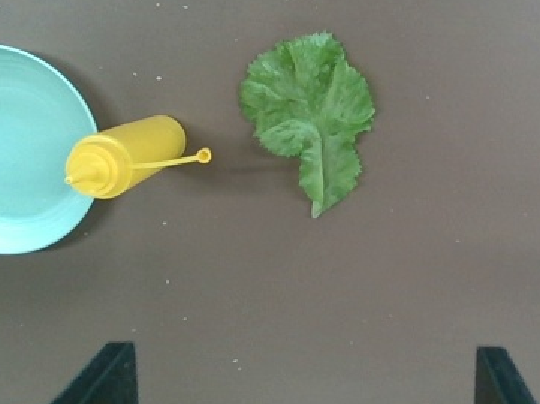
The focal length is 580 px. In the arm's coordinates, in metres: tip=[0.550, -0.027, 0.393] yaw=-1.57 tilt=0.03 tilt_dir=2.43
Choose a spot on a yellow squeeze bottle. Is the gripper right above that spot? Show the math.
Yellow squeeze bottle: at (111, 160)
Where the gripper would land: (342, 155)
Gap right in the image ≈ -0.159 m
Gap up in the image ≈ 0.020 m
Image right, in the arm's axes = (cos(yaw), sin(yaw)) = (cos(-1.57), sin(-1.57)) = (0.001, -1.000)
Image up, in the arm's axes = (-sin(yaw), cos(yaw)) = (1.000, 0.001)
Move = gap right × image right + gap up × image up = -0.159 × (0.001, -1.000) + 0.020 × (1.000, 0.001) = (0.020, 0.159) m
Target = tip + move = (0.550, -0.027) + (0.020, 0.159) = (0.570, 0.132) m
Distance to move = √(0.020² + 0.159²) = 0.160 m
Lined up (within 0.02 m)? 0.160 ≥ 0.02, so no
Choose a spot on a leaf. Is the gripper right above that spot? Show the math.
Leaf: at (307, 102)
Where the gripper would land: (342, 155)
Gap right in the image ≈ -0.031 m
Gap up in the image ≈ 0.050 m
Image right, in the arm's axes = (cos(yaw), sin(yaw)) = (cos(-1.57), sin(-1.57)) = (0.001, -1.000)
Image up, in the arm's axes = (-sin(yaw), cos(yaw)) = (1.000, 0.001)
Move = gap right × image right + gap up × image up = -0.031 × (0.001, -1.000) + 0.050 × (1.000, 0.001) = (0.050, 0.031) m
Target = tip + move = (0.550, -0.027) + (0.050, 0.031) = (0.600, 0.004) m
Distance to move = √(0.050² + 0.031²) = 0.059 m
Lined up (within 0.02 m)? 0.059 ≥ 0.02, so no
